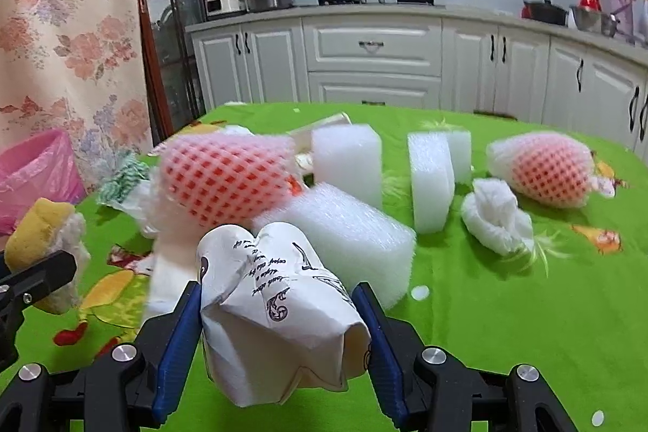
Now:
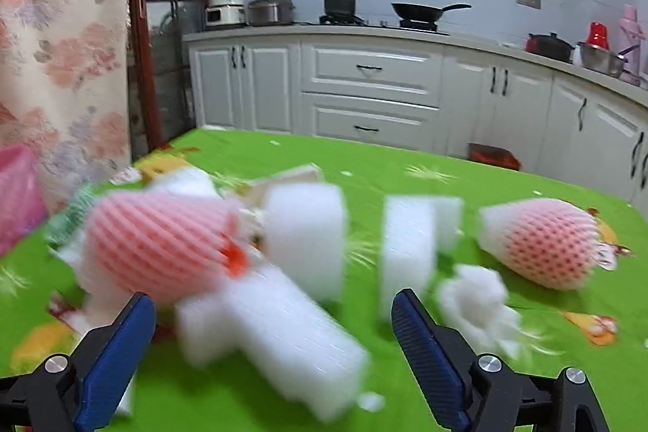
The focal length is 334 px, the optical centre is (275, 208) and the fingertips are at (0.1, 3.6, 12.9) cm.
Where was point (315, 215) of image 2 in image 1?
[356, 144]
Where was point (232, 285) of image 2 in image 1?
[295, 198]
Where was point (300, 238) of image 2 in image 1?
[345, 164]
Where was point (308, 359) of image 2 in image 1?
[372, 238]
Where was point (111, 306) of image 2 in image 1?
[183, 237]
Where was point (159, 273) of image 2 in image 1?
[231, 195]
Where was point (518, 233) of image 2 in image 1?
[523, 159]
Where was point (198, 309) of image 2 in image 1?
[269, 217]
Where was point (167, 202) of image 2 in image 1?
[233, 138]
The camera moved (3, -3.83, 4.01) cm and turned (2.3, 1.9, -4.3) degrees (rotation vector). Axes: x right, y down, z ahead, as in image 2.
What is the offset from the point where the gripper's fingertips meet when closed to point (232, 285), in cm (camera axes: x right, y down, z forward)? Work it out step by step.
Same point in image 1: (295, 198)
Lens distortion: small
With the camera's turn undone = (295, 198) rotated by (-2.3, -1.9, 4.3) degrees = (284, 213)
Disparity in y = 213 - 285 = -72 px
Pixels from centre = 213 - 208 = 5 px
Depth = (focal length · move down - pixels from centre · move ahead) / disparity = (334 · (-3.83) - 5 · 4.01) / (-72) = (-1279.22 - 20.05) / (-72) = -1299.27 / (-72) = 18.0 cm
Right of the camera = (x - centre x) · depth / focal length = (232 - 275) · 18.0 / 334 = -2.3 cm
Down from the camera = (y - centre y) · depth / focal length = (285 - 208) · 18.0 / 334 = 4.1 cm
From the fingertips = (right, down, depth) - fingertips = (-2.3, 4.1, 18.0) - (0.1, 3.6, 12.9) = (-2.4, 0.5, 5.1) cm
Between the fingers? no
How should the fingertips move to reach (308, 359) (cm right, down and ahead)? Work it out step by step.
Same point in image 1: (372, 238)
Lens distortion: too large to triangulate
Estimated depth ≈ 13.3 cm
Right of the camera ≈ 1.4 cm
Down from the camera ≈ 6.5 cm
From the fingertips = (right, down, depth) - fingertips = (1.4, 6.5, 13.3) - (0.1, 3.6, 12.9) = (1.3, 2.9, 0.4) cm
Between the fingers? no
